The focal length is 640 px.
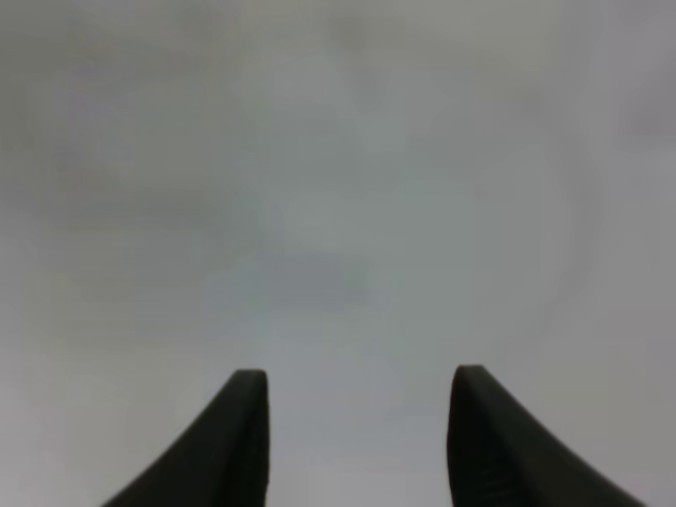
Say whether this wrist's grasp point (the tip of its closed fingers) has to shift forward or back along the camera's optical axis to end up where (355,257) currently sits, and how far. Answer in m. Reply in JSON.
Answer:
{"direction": "forward", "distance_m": 0.071}

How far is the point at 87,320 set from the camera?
0.717 ft

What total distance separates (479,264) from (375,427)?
6.2cm

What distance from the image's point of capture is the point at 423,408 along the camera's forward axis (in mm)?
199

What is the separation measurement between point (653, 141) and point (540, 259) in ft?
0.139

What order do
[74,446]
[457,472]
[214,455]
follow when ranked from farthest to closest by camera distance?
[74,446] → [457,472] → [214,455]

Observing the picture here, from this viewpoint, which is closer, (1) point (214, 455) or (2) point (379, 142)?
(1) point (214, 455)

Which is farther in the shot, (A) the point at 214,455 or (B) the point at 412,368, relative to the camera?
(B) the point at 412,368

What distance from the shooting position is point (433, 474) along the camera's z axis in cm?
20.2

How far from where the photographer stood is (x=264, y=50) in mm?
190

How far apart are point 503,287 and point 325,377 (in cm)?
6.2

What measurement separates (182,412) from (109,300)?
0.045m

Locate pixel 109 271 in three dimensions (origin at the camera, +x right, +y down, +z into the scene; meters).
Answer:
(-0.078, 0.005, 0.213)

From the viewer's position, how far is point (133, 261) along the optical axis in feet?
0.692

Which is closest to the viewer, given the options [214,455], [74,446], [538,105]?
[214,455]

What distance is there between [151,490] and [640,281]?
0.477 feet

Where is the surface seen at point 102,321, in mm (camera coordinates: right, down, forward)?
(-81, 22, 217)

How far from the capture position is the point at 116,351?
218 mm

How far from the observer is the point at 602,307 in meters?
0.182

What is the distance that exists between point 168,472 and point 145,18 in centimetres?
15.4

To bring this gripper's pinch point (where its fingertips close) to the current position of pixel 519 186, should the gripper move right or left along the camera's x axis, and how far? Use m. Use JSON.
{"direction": "right", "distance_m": 0.046}

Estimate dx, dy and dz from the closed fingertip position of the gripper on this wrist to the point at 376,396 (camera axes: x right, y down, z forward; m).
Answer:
(0.007, 0.014, 0.078)

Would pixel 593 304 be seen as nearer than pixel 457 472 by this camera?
No

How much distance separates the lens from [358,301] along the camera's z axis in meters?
0.197

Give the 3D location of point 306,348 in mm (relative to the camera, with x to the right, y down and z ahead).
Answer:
(-12, 29, 203)

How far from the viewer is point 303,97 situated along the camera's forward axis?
18.9 centimetres

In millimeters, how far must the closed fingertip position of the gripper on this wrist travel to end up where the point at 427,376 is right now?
76
